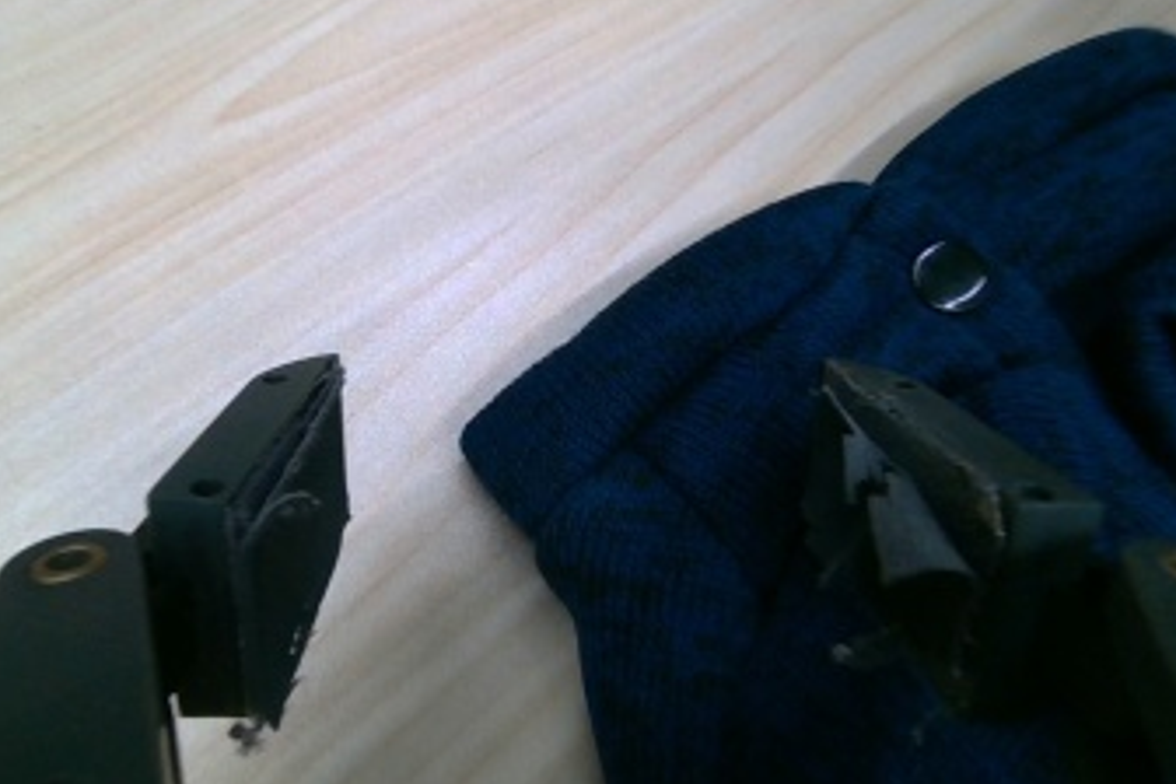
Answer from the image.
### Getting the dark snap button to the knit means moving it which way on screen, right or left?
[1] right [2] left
2

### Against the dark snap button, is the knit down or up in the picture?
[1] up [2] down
2

